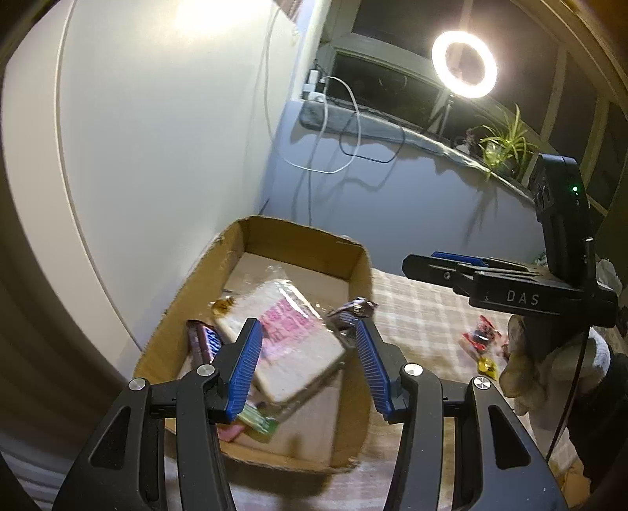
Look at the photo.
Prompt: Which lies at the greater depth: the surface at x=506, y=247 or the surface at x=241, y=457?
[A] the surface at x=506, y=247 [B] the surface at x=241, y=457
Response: [A]

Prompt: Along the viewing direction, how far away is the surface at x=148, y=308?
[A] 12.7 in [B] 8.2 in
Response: [B]

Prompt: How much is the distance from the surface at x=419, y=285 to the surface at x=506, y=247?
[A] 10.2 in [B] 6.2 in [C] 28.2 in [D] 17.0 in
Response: [C]

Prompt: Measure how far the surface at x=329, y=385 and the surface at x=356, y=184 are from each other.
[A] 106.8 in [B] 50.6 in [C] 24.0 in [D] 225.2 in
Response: [C]

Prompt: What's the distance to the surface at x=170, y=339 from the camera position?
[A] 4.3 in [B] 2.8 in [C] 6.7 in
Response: [C]

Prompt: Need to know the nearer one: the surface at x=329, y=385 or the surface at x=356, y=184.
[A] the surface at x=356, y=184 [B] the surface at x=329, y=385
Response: [B]

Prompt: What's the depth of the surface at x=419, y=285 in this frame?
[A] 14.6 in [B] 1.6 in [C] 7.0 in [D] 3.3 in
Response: [A]

